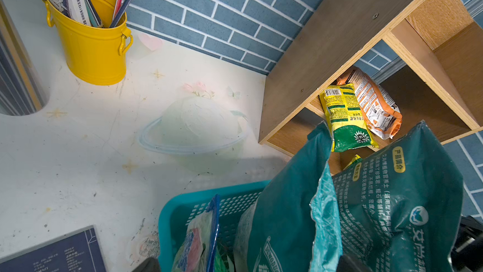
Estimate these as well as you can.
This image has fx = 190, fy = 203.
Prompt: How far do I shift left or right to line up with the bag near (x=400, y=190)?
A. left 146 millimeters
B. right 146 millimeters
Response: B

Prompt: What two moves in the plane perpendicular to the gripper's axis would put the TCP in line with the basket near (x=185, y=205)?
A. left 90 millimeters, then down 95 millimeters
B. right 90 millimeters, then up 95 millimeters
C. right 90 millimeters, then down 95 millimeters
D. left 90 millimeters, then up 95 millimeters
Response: A

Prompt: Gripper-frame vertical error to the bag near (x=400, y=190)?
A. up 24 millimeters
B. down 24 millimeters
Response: B

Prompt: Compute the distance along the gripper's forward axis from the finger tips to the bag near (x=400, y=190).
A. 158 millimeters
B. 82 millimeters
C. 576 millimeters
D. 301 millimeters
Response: B

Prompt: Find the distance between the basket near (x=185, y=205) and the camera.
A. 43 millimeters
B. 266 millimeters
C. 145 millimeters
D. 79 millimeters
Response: B

